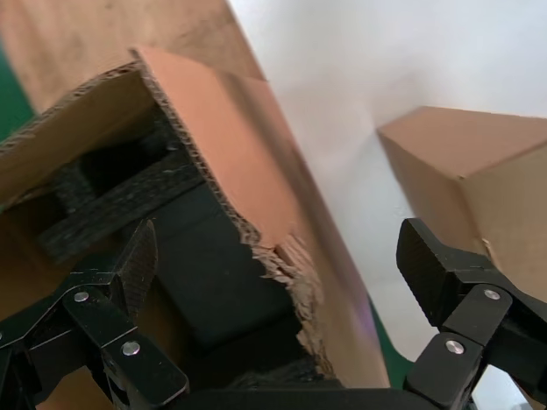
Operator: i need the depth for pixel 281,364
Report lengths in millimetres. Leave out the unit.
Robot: 396
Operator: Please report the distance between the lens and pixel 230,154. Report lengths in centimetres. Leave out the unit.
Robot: 23.0
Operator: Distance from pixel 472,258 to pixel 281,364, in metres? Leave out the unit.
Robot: 0.311
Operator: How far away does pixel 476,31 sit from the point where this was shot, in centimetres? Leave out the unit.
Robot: 31.2
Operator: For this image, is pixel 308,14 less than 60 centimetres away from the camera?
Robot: Yes
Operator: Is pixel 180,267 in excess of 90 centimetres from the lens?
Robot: No
